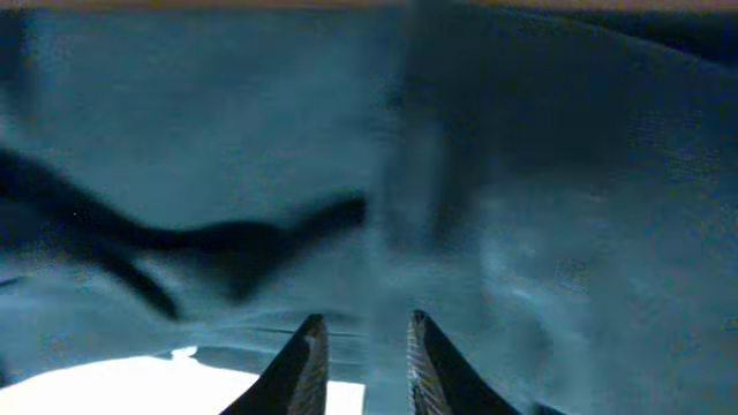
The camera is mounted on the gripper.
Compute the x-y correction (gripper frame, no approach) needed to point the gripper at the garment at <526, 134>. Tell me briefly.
Move the gripper 1.9 in right and 1.8 in up.

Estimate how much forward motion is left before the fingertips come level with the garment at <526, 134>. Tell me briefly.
1.5 in forward.

